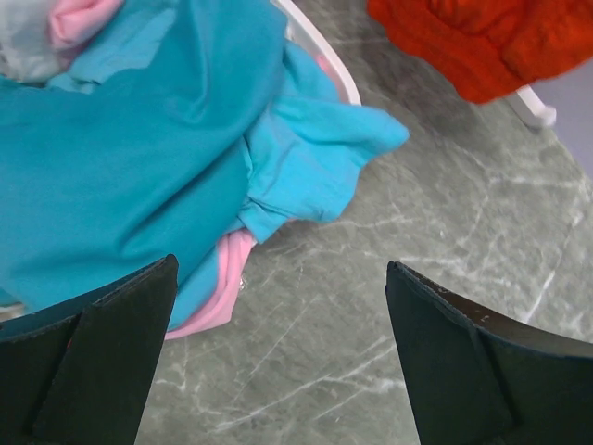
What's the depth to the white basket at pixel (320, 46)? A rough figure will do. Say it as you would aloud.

Thirty-two centimetres.

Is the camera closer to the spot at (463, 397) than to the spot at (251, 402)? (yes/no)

Yes.

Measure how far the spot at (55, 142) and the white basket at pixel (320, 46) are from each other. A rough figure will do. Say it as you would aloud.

Twenty-three centimetres.

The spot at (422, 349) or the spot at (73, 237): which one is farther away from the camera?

The spot at (73, 237).

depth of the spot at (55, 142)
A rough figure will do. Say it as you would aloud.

Nineteen centimetres.

